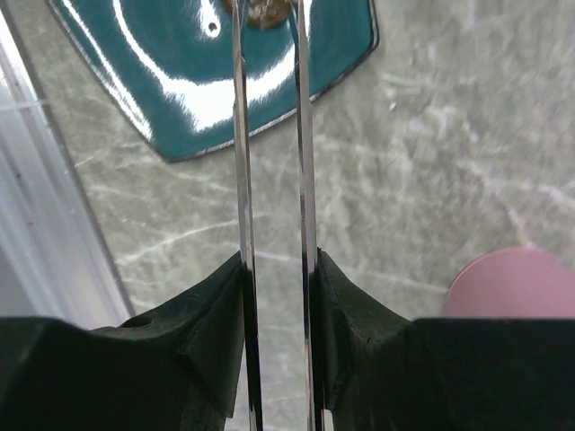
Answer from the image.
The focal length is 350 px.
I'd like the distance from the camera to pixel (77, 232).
0.307 meters.
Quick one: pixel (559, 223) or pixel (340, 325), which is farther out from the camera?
Pixel (559, 223).
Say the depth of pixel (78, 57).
0.254 meters.
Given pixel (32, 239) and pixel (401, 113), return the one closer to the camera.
Pixel (401, 113).
